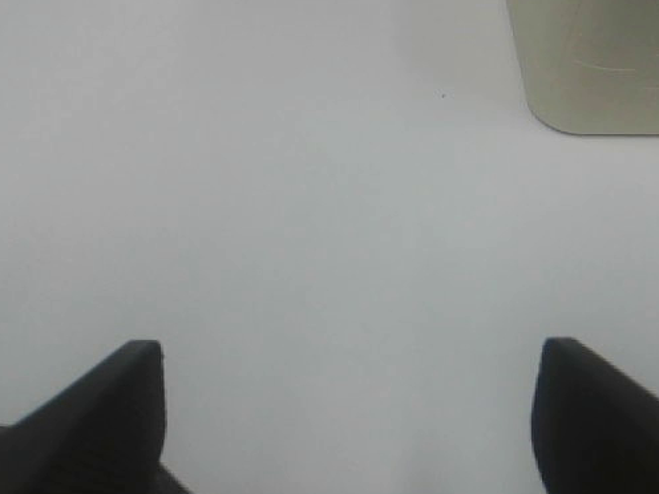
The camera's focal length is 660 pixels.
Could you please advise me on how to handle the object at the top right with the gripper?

Since it is only partly in view, please move the camera to see all of it before choosing where to grip.

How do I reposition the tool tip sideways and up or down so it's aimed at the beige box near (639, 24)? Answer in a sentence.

The planar move that aligns the end effector with the beige box near (639, 24) is 149 mm right and 42 mm up.

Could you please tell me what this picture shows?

It shows a mostly bare, pale grey-white surface with part of a smooth, beige-grey object at the top right and dark gripper fingers at the bottom corners.

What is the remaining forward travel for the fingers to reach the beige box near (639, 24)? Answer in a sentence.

Along where the gripper points, the separation between its tips and the beige box near (639, 24) is 238 mm.

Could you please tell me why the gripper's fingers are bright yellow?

The gripper's fingers are actually black or very dark, not bright yellow.

